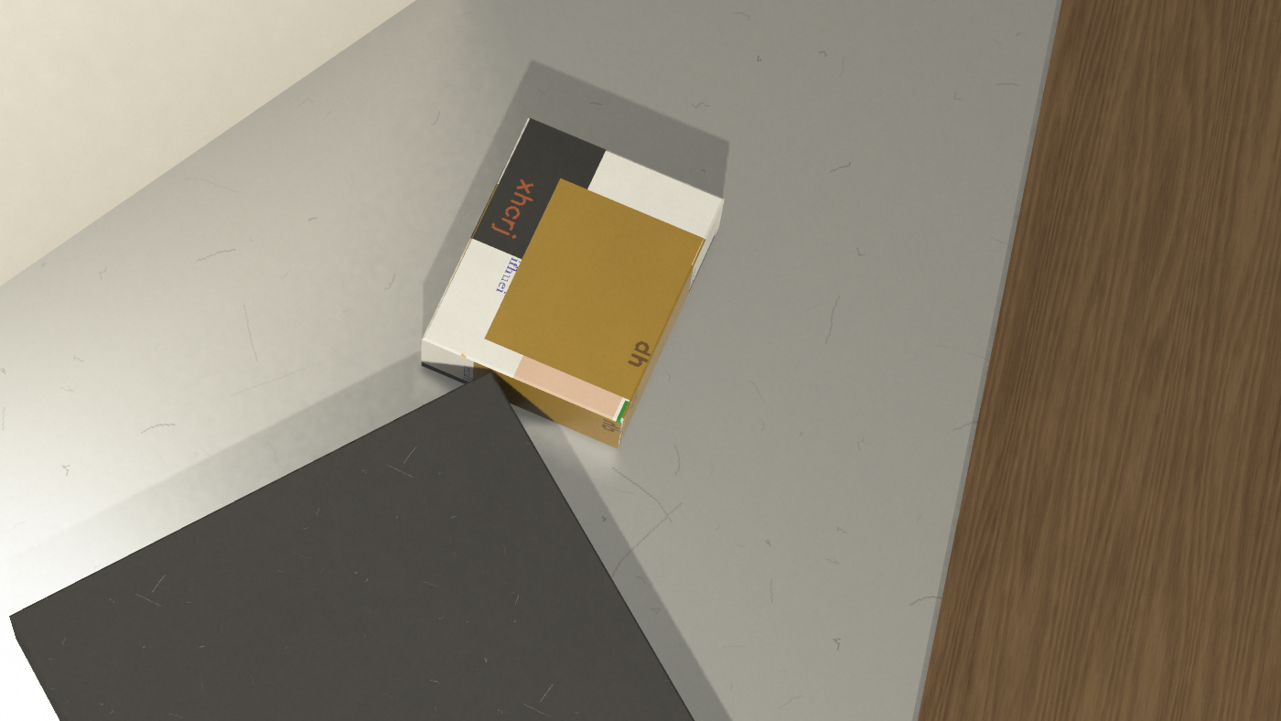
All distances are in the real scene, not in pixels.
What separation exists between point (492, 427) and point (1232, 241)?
3.826 ft

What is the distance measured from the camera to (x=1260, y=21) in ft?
8.43

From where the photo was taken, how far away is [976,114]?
1510mm

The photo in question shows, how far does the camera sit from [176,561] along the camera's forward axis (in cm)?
140.6

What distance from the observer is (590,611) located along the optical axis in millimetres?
1408

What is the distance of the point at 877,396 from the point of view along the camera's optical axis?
147.1 centimetres

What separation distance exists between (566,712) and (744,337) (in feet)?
0.53

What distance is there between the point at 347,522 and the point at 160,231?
13.8 centimetres

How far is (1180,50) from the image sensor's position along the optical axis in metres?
2.56

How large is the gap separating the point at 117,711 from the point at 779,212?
29.8cm

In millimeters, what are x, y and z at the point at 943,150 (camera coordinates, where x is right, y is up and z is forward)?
(109, 75, 1505)

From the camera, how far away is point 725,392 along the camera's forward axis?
146.8 cm

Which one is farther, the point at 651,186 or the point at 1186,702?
the point at 1186,702

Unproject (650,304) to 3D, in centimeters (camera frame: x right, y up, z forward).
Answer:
(0.3, 1.9, 144.8)

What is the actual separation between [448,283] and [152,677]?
0.17 m

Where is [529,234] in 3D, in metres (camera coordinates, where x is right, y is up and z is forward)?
(-0.039, 0.044, 1.455)

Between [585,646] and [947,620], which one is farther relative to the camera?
[947,620]

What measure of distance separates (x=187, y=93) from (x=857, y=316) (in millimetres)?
248

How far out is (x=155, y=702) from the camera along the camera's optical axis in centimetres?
138.9

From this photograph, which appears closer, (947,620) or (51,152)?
(51,152)

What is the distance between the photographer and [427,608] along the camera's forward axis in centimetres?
140.5
